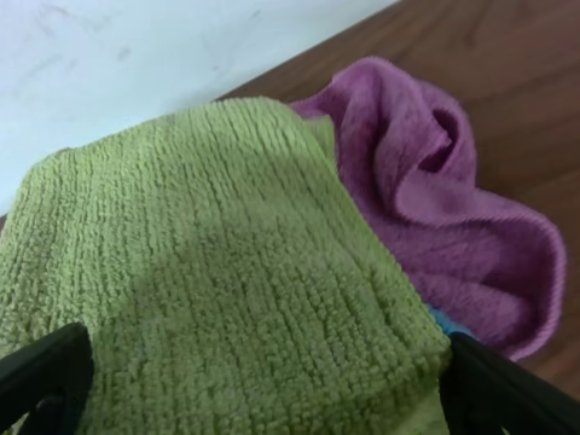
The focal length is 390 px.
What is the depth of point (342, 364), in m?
0.09
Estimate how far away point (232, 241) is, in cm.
11.6
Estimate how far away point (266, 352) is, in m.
0.09
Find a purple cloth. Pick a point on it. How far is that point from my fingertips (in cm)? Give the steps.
Where the fingertips would meet: pixel (262, 359), depth: about 9.5 cm
Purple cloth: pixel (447, 204), depth: about 17.0 cm
Ahead = object depth - fingertip depth = 17.0 - 9.5 = 7.5 cm
Right of the fingertips: about 8.0 cm
Down from the fingertips: about -4.0 cm
Total distance = sqrt(ahead^2 + right^2 + down^2) = sqrt(7.5^2 + 8.0^2 + (-4.0)^2) = 11.7 cm
